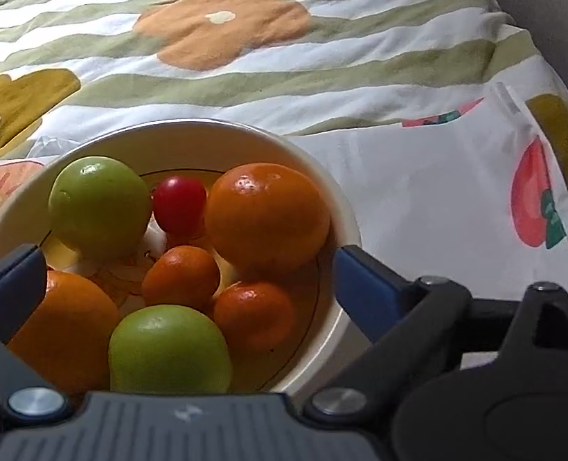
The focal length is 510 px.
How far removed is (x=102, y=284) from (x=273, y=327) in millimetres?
106

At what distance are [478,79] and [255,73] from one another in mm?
317

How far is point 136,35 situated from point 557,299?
2.707ft

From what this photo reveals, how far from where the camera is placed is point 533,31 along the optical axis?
3.082ft

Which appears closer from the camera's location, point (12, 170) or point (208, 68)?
point (12, 170)

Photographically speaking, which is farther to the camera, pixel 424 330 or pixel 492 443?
pixel 424 330

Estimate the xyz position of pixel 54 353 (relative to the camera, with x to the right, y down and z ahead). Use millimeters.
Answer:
(-97, 57, 206)

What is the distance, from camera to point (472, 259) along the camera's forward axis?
10.96 inches

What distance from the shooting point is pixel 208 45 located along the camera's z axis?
0.752 meters

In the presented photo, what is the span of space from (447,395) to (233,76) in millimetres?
693

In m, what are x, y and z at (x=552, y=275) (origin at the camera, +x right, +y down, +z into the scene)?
(0.137, 0.029, 0.237)

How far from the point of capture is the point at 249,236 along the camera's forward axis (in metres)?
0.243

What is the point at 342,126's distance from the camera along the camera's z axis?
609mm

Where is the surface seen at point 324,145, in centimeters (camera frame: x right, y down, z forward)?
(2.8, -5.7, 34.5)

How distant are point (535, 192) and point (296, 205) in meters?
0.145

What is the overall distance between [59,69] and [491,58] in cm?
66.3

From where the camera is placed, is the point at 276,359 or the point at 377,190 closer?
the point at 276,359

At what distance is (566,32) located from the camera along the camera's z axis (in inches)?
32.54

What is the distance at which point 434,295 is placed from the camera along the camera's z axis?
3.90 inches

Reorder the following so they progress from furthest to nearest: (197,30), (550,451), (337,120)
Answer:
(197,30)
(337,120)
(550,451)

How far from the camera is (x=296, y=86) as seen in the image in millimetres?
680

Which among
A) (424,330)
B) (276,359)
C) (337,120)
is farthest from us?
(337,120)

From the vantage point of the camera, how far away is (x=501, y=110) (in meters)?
0.318
